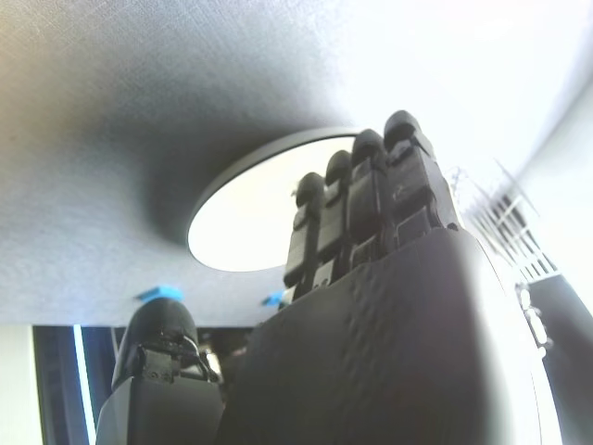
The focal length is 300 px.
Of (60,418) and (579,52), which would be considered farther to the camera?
(60,418)

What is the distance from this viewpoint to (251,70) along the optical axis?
154mm

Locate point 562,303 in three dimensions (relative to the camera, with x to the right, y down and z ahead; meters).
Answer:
(0.457, 0.124, 0.561)

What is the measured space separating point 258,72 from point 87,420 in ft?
1.97

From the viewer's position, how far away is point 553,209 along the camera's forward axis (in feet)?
1.58

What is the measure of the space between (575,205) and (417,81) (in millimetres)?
391

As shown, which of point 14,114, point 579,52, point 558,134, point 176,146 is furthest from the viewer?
point 558,134

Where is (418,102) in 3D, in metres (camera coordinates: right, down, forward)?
(0.076, -0.101, 0.229)

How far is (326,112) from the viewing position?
0.20m

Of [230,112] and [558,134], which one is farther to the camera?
[558,134]

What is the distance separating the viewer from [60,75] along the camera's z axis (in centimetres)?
12.1

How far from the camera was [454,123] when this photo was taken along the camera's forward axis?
0.907 ft

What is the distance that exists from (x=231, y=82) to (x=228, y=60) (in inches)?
0.43

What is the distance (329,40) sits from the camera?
156mm

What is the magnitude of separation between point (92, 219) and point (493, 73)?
1.015 ft

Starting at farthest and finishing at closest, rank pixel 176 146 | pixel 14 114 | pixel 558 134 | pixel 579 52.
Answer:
1. pixel 558 134
2. pixel 579 52
3. pixel 176 146
4. pixel 14 114

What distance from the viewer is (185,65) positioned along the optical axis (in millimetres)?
138

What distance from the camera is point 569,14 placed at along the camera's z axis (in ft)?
0.70

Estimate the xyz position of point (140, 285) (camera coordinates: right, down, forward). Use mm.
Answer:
(-177, 48, 306)

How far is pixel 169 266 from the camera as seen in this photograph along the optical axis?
296 mm

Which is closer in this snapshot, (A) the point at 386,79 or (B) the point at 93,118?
(B) the point at 93,118

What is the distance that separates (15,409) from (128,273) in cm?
36.2

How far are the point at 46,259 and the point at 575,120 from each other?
21.40 inches
